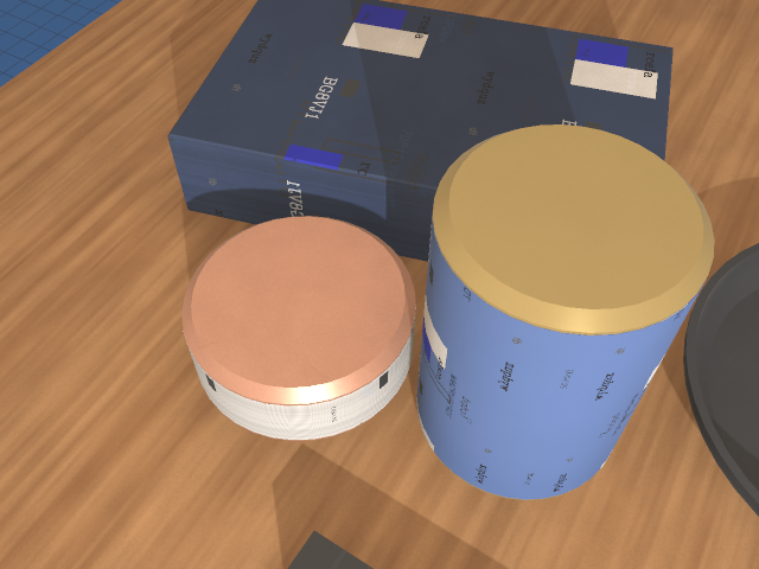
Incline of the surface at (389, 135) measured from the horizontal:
0°
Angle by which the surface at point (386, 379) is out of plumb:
0°
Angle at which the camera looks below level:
52°
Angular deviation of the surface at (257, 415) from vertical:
0°
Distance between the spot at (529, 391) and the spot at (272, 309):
10 centimetres
